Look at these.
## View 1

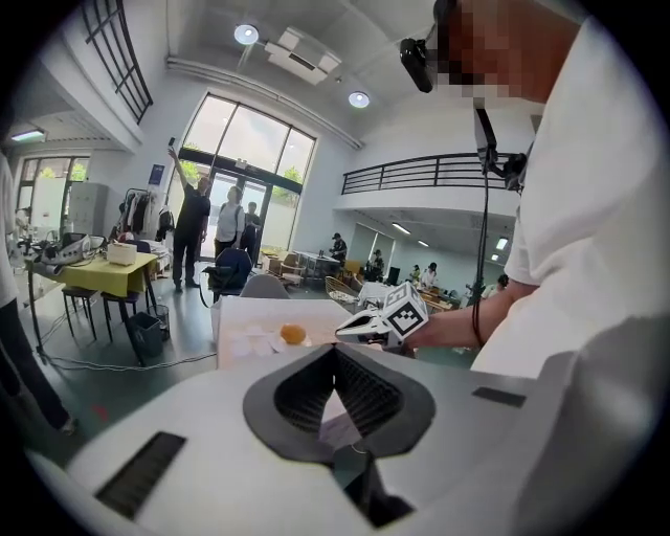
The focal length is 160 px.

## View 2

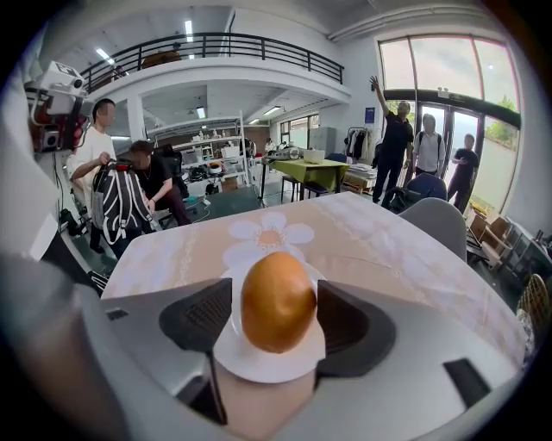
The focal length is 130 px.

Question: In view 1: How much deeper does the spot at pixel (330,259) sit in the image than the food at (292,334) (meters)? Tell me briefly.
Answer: by 3.65 metres

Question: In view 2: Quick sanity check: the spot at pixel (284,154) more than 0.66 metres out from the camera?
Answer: yes

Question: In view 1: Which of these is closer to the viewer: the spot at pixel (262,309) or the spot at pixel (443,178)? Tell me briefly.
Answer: The nearer one is the spot at pixel (262,309).

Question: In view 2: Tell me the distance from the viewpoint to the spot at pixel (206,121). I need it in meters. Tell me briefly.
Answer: Around 2.12 metres.

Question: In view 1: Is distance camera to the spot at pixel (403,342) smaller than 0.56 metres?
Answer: yes

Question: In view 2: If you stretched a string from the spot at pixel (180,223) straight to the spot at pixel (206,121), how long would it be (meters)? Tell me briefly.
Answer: 2.22 metres or so.

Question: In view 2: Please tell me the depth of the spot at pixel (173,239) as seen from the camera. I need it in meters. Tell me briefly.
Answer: The depth is 0.25 metres.

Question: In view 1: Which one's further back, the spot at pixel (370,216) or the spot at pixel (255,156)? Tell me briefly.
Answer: the spot at pixel (370,216)

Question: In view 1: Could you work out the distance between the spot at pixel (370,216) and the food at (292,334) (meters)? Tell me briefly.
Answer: Close to 5.96 metres.

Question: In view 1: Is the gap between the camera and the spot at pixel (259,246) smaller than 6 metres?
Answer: yes

